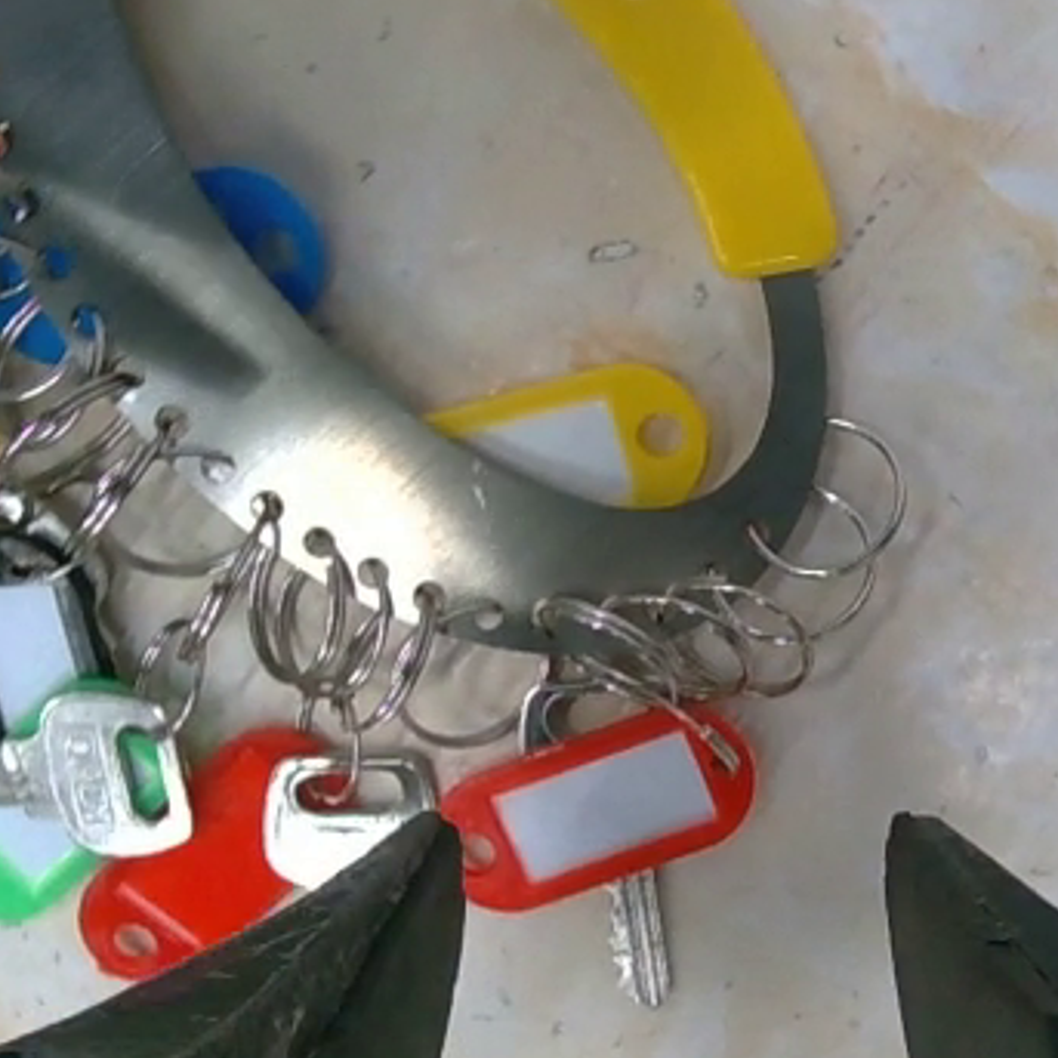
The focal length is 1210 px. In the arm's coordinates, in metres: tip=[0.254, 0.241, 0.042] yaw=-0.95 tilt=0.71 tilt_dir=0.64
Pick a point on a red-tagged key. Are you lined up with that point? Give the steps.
Red-tagged key: pixel (633, 797)
Spot straight below the gripper: (686, 778)
Gap right in the image ≈ -0.007 m
Gap up in the image ≈ -0.003 m
Image right, in the arm's axes = (cos(yaw), sin(yaw)) = (cos(-0.95), sin(-0.95)) = (0.582, -0.813)
Image up, in the arm's axes = (-sin(yaw), cos(yaw)) = (0.813, 0.582)
Move = gap right * image right + gap up * image up = -0.007 * (0.582, -0.813) + (-0.003) * (0.813, 0.582) = (-0.007, 0.004) m
New position = tip + move = (0.254, 0.241) + (-0.007, 0.004) = (0.247, 0.245) m
Distance to move = sqrt((-0.007)^2 + 0.004^2) = 0.008 m
Lined up (within 0.02 m)? 0.008 < 0.02, so yes
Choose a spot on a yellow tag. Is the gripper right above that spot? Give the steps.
Yellow tag: pixel (612, 436)
Spot straight below the gripper: (686, 778)
Gap right in the image ≈ -0.010 m
Gap up in the image ≈ 0.049 m
Image right, in the arm's axes = (cos(yaw), sin(yaw)) = (cos(-0.95), sin(-0.95)) = (0.582, -0.813)
Image up, in the arm's axes = (-sin(yaw), cos(yaw)) = (0.813, 0.582)
Move = gap right * image right + gap up * image up = -0.010 * (0.582, -0.813) + 0.049 * (0.813, 0.582) = (0.034, 0.037) m
New position = tip + move = (0.254, 0.241) + (0.034, 0.037) = (0.288, 0.278) m
Distance to move = sqrt(0.034^2 + 0.037^2) = 0.050 m
Lined up (within 0.02 m)? 0.050 >= 0.02, so no
